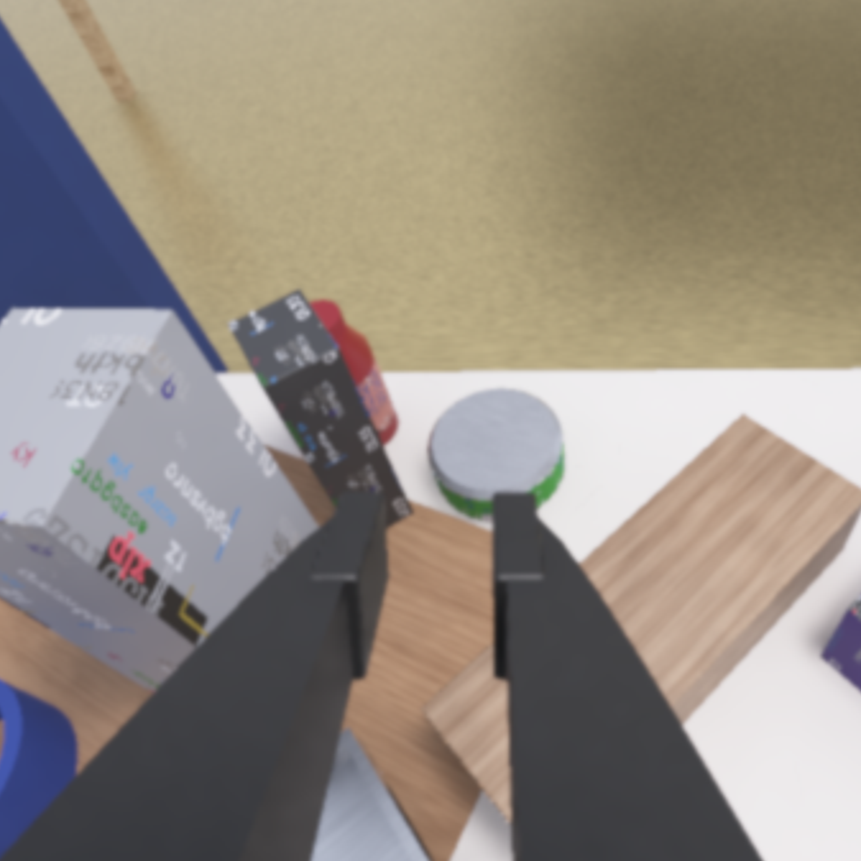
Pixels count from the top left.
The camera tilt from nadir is 39°.
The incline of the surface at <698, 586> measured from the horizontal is 0°.
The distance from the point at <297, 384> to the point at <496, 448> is 14.1 cm.
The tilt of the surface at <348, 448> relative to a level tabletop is 90°.
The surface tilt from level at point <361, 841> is 0°.
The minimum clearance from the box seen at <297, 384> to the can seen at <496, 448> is 2.0 cm.
